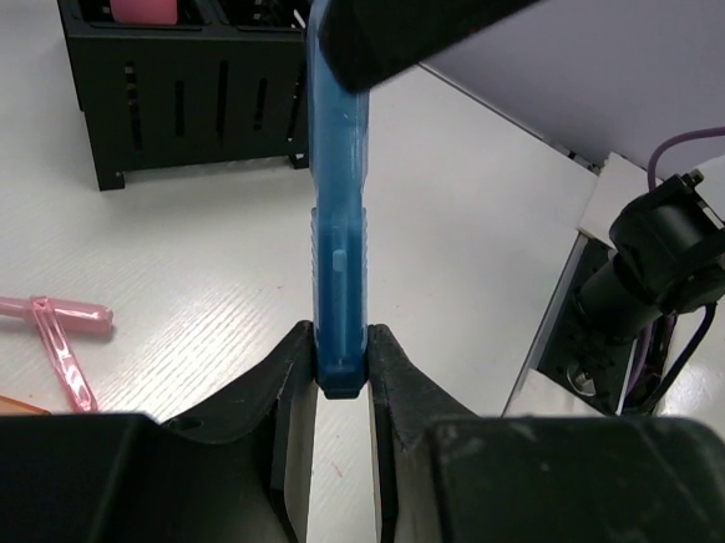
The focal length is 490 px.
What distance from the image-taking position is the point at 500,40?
0.648m

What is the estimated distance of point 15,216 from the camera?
1.154 feet

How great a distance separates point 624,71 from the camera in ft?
1.953

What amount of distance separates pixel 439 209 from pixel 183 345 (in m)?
0.277

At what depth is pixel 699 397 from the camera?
0.436m

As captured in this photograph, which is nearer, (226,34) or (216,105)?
(226,34)

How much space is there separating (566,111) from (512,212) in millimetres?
237

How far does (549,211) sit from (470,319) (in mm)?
201

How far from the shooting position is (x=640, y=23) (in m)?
0.558

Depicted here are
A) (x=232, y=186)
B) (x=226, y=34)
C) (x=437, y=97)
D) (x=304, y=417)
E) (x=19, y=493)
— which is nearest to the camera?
(x=19, y=493)

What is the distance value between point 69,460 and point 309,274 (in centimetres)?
36.4

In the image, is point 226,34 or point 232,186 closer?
point 226,34

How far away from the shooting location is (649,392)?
0.418 metres

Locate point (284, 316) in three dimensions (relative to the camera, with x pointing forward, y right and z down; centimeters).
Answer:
(36.6, -5.8, 3.4)

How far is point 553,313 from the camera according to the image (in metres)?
0.447

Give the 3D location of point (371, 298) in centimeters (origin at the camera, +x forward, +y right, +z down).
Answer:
(39.9, 0.8, 2.2)

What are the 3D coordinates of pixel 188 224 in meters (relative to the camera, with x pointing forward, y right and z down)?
(0.391, -0.139, -0.037)

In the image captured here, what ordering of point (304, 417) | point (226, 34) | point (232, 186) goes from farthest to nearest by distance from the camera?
1. point (232, 186)
2. point (226, 34)
3. point (304, 417)

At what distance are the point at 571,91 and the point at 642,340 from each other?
1.168ft

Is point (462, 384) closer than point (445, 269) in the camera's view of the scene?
Yes

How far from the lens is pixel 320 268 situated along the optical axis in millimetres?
120

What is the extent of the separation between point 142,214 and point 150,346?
0.117 m

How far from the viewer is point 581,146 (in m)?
0.675
